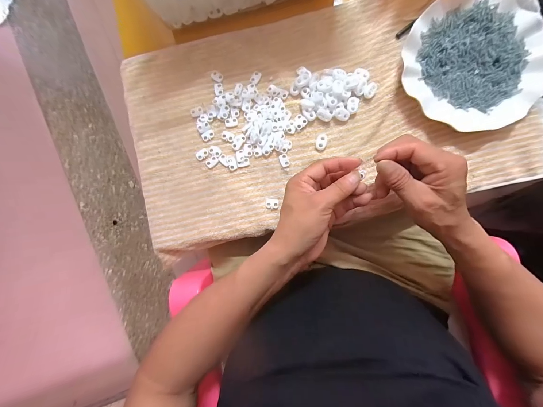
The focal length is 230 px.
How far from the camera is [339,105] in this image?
32.8 cm

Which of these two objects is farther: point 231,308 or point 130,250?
point 130,250

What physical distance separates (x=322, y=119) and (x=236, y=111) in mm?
125

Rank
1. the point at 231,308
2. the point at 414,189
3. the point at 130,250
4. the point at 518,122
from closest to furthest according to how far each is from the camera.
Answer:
1. the point at 414,189
2. the point at 231,308
3. the point at 518,122
4. the point at 130,250

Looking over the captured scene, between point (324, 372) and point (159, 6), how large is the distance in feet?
1.615

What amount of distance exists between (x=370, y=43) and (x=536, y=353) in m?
0.445

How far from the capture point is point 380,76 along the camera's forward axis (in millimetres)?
334

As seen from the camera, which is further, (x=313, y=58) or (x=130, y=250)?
(x=130, y=250)

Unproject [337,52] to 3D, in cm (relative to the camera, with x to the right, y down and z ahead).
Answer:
(9.6, -21.9, 33.7)

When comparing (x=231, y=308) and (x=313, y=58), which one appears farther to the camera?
(x=313, y=58)

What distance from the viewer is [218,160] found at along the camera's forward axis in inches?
13.36

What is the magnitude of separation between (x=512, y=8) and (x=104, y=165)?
111.0 centimetres

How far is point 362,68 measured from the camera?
1.088 ft

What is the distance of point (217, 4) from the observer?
312 mm

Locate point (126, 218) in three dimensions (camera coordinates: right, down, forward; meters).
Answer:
(-0.541, 0.057, 0.867)

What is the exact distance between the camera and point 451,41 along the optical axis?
0.313 meters

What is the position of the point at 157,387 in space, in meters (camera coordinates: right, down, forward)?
(-0.122, 0.198, 0.249)

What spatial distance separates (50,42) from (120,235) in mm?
810

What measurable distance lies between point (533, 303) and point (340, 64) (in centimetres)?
37.5

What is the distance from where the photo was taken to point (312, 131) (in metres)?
0.337

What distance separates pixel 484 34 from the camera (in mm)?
310

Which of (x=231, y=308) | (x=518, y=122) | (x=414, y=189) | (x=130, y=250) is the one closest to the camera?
(x=414, y=189)

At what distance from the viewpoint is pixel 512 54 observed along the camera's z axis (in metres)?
0.308
